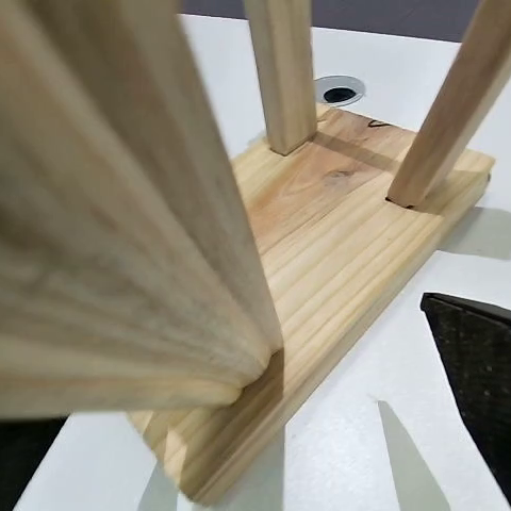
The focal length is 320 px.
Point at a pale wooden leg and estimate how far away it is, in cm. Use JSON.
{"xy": [278, 21], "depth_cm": 17.7}
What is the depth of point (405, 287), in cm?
17.3
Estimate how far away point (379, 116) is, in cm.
28.3
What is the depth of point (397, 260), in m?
0.166
